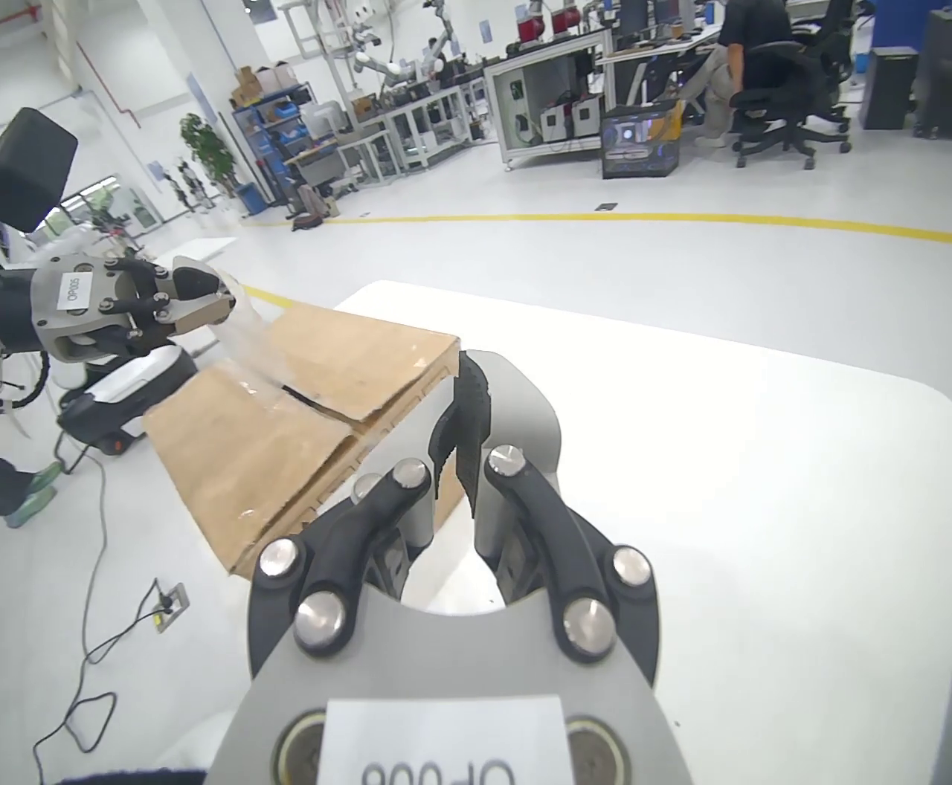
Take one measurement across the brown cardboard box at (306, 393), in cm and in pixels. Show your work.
Actual span ≈ 23.2 cm
Edges: (186, 506), (385, 321)
Span in the image = √((385 − 186)² + (506 − 321)²) = 272 px
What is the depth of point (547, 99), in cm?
297.8
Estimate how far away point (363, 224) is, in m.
3.522
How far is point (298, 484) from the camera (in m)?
0.249
